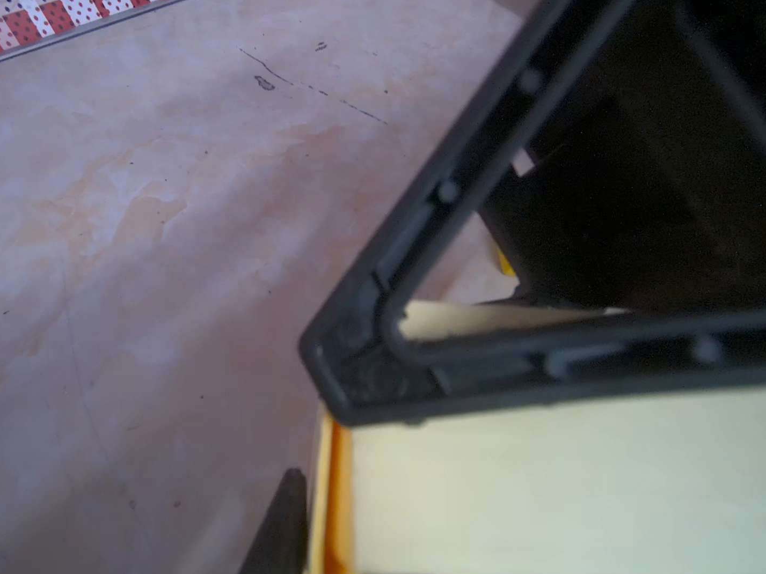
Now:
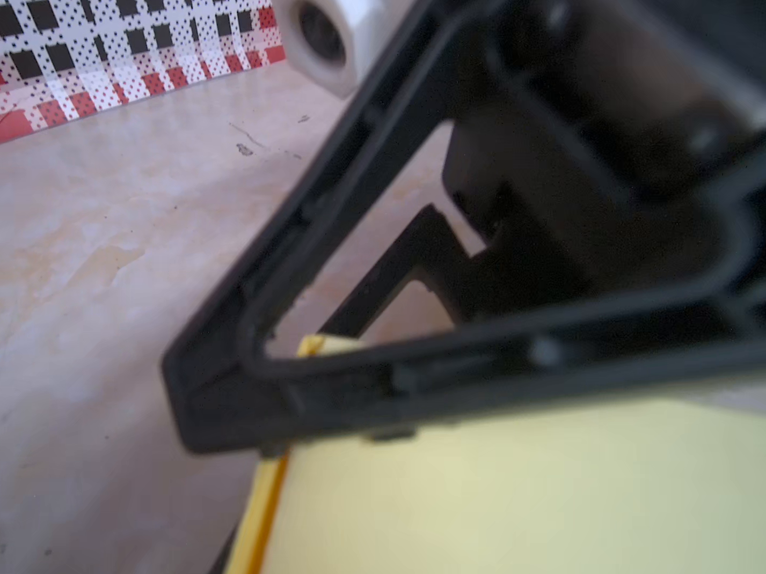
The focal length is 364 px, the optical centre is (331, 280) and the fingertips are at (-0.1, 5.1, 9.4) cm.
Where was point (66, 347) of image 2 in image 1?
[132, 309]
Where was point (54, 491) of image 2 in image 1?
[165, 450]
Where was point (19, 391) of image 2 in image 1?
[98, 356]
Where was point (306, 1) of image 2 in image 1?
out of view
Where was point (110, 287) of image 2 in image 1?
[160, 243]
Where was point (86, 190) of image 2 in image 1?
[100, 131]
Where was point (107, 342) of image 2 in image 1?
[173, 302]
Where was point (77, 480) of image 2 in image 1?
[184, 439]
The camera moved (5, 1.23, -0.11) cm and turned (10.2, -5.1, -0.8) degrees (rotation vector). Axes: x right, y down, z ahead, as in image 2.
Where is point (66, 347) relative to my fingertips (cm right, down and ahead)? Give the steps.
Same point in image 1: (132, 309)
Lens distortion: small
With the camera's turn undone = (132, 309) rotated by (-10.2, 5.1, 0.8) degrees = (166, 371)
Parallax in x = 166 - 66 = 100 px
Pixels from centre = 166 - 331 = -165 px
Depth = (focal length × move right - pixels from centre × move ahead) / parallax = (364 × 5 - (-165) × (-0.11)) / 100 = (1820 - 18.15) / 100 = 1801.85 / 100 = 18.0 cm
Right of the camera ≈ -13.2 cm
Down from the camera ≈ 3.1 cm
Offset = (right, down, depth) - fingertips = (-13.2, 3.1, 18.0) - (-0.1, 5.1, 9.4) = (-13.1, -2.0, 8.6) cm
Between the fingers? no
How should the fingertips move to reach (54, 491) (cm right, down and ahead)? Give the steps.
Same point in image 1: (165, 450)
Lens distortion: small
With the camera's turn undone = (165, 450) rotated by (-10.2, 5.1, 0.8) degrees = (185, 526)
Parallax in x = 185 - 54 = 131 px
Pixels from centre = 185 - 331 = -146 px
Depth = (focal length × move right - pixels from centre × move ahead) / parallax = (364 × 5 - (-146) × (-0.11)) / 131 = (1820 - 16.06) / 131 = 1803.94 / 131 = 13.8 cm
Right of the camera ≈ -10.6 cm
Down from the camera ≈ 7.6 cm
Offset = (right, down, depth) - fingertips = (-10.6, 7.6, 13.8) - (-0.1, 5.1, 9.4) = (-10.5, 2.5, 4.4) cm
Between the fingers? no
